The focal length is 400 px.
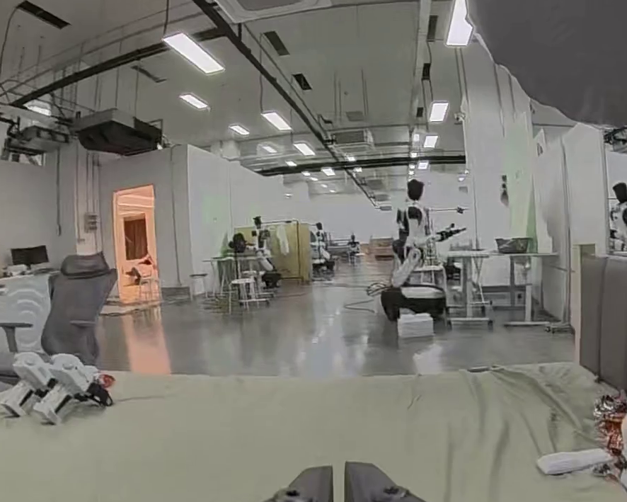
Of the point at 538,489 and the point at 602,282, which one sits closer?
the point at 538,489

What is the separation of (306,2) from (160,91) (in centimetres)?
504.6

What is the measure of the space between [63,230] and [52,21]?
3918mm

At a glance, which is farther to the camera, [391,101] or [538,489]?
[391,101]

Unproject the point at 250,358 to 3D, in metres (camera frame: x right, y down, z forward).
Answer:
(-0.559, 0.923, 3.382)

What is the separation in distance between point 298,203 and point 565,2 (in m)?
6.891

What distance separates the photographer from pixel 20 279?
96.97 inches

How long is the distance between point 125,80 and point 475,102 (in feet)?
21.025

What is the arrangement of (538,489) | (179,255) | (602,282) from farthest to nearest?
(179,255) > (602,282) > (538,489)

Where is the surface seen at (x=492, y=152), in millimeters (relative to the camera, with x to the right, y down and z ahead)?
(2692, -1558, 5666)

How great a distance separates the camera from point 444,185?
695.7cm

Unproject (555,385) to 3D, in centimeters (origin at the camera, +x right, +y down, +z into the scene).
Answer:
(64.1, 34.7, 89.8)

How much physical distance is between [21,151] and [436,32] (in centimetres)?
789.2

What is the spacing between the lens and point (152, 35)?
5.780 metres

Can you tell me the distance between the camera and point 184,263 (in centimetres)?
713.0

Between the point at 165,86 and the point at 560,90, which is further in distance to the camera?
the point at 165,86

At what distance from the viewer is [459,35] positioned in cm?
436.4

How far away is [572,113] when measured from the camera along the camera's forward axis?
1.104m

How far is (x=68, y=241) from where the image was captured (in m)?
7.010

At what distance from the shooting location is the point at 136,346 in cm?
405.3

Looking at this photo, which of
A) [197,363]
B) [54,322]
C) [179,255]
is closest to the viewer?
[54,322]

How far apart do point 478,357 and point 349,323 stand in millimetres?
1913

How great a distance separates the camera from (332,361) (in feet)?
10.230
